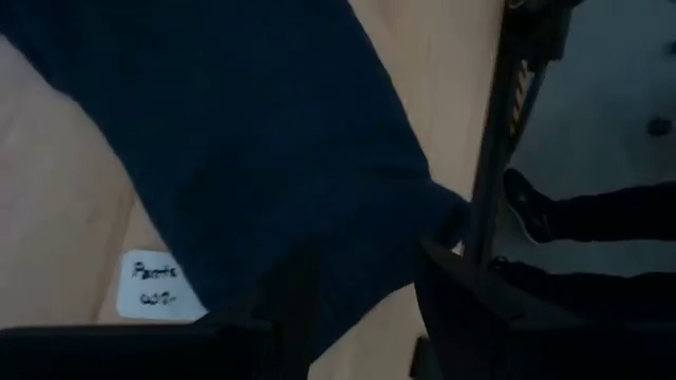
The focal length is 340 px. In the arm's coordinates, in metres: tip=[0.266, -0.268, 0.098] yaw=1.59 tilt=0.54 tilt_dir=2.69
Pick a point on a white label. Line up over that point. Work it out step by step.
White label: pixel (158, 285)
Where the gripper would land: (316, 245)
Offset right in the image ≈ -0.084 m
Offset up in the image ≈ -0.020 m
Image right, in the arm's axes = (cos(yaw), sin(yaw)) = (cos(1.59), sin(1.59)) = (-0.019, 1.000)
Image up, in the arm's axes = (-sin(yaw), cos(yaw)) = (-1.000, -0.019)
Move = offset right × image right + offset up × image up = -0.084 × (-0.019, 1.000) + (-0.020) × (-1.000, -0.019) = (0.022, -0.084) m
Goal = tip + move = (0.266, -0.268) + (0.022, -0.084) = (0.288, -0.352) m
Distance to move = √(0.022² + (-0.084)²) = 0.087 m
Lined up before moving (within 0.02 m)? 0.087 ≥ 0.02, so no
